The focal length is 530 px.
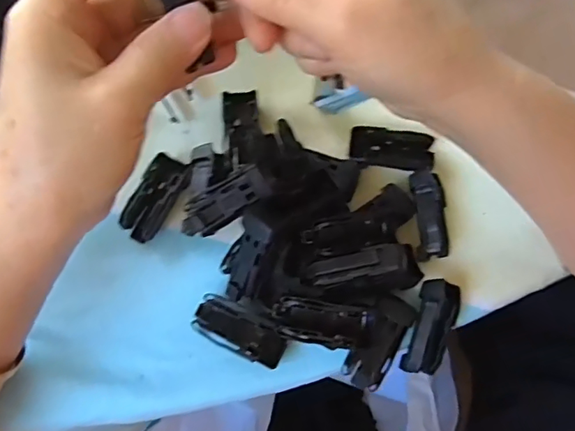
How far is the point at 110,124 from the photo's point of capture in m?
0.180

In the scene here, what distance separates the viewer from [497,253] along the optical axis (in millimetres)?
283

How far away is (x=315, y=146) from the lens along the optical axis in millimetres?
293

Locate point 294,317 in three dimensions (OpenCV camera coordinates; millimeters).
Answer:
(3, 48, 249)

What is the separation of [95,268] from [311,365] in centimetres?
12.1

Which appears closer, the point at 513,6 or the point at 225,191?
the point at 225,191

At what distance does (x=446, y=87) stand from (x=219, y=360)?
0.166 metres

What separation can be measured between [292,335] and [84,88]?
13.5cm

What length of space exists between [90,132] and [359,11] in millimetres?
101

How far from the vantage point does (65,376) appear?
0.826ft

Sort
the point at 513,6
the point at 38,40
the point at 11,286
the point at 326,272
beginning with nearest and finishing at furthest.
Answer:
the point at 38,40
the point at 11,286
the point at 326,272
the point at 513,6

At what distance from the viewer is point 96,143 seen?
17.8 cm

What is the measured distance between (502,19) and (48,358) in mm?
323

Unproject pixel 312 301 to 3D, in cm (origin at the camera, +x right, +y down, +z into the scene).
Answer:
(1.2, 3.9, 24.2)

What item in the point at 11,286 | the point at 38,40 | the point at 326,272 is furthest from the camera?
the point at 326,272

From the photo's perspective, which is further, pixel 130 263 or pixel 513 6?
pixel 513 6

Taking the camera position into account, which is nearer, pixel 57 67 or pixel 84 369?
pixel 57 67

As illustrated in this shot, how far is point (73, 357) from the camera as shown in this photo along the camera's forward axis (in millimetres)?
255

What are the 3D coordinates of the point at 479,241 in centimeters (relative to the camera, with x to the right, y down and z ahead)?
(10.3, 1.4, 28.3)

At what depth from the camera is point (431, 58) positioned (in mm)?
189

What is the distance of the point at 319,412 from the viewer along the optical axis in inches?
26.50

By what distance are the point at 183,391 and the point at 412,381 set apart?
0.179 metres

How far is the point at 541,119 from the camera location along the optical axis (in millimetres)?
208
